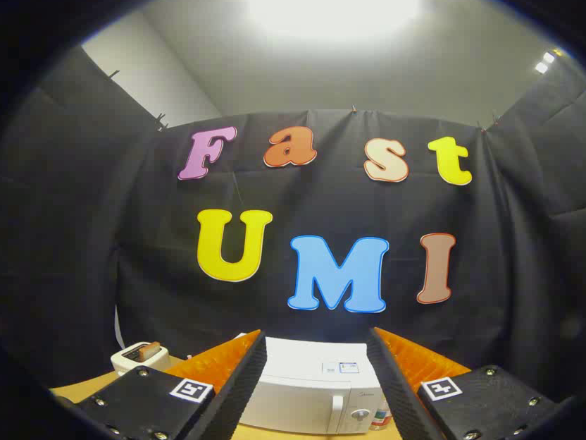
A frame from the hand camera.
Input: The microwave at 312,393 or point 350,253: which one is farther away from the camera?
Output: Point 350,253.
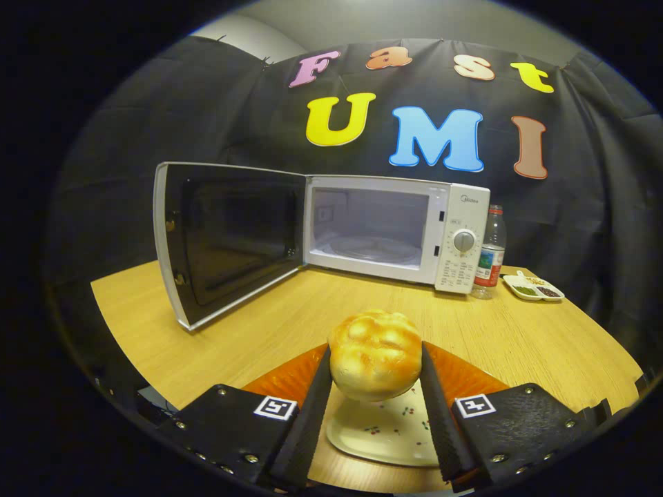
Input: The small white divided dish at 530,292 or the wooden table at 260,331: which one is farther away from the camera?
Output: The small white divided dish.
